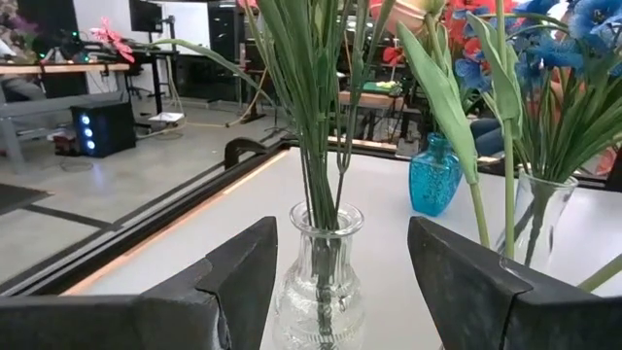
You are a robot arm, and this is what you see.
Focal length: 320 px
Operator: Estimate how far from the lens the green stem at pixel [476, 194] is. (in millimetres) Reply in plain English.
Robot: The green stem at pixel [476, 194] appears at a camera distance of 188 millimeters.
Operator: How far should you strafe to line up with the green stem at pixel [476, 194] in millimetres? Reply in plain English.
Robot: Laterally, the green stem at pixel [476, 194] lies away from the gripper tips by 87 millimeters to the right.
